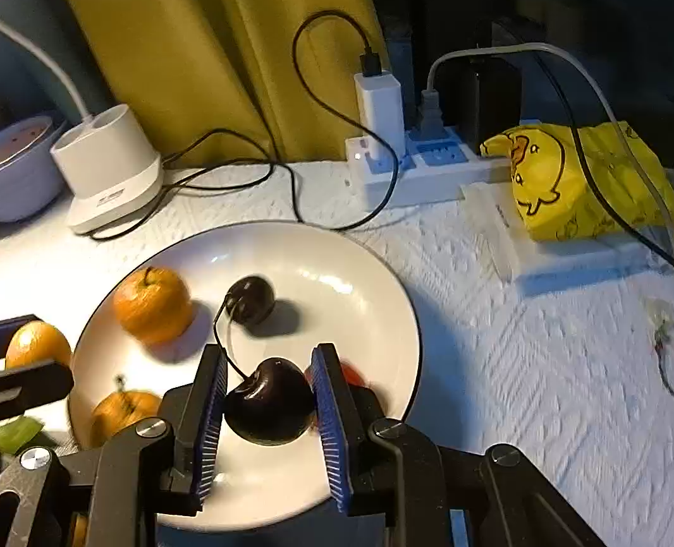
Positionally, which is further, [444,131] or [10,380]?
[444,131]

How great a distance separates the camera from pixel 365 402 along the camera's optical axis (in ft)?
0.310

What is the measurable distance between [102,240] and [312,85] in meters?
0.218

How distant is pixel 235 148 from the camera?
0.354 meters

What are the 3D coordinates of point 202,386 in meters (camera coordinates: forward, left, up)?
(0.092, 0.033, -0.029)

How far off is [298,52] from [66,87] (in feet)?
0.708

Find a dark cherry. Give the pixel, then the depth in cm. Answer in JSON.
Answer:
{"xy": [270, 400], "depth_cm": 10.5}

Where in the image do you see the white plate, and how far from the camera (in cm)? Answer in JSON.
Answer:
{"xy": [391, 307], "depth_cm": 18.7}

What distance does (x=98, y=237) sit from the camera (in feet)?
0.936

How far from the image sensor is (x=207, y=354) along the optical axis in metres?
0.106

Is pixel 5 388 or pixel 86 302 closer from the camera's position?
pixel 5 388

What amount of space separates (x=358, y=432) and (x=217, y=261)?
0.176 metres

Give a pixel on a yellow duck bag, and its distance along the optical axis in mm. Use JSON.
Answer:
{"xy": [583, 184], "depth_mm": 178}

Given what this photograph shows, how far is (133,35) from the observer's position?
0.247m

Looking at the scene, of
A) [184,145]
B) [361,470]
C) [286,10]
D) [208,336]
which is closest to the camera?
[361,470]

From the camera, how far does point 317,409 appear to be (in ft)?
0.371

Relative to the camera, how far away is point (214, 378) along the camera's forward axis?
0.096 meters

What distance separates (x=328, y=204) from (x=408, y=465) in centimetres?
24.1

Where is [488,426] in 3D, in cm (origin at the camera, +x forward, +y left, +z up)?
(16.2, -7.3, -7.1)

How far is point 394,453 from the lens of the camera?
0.076m
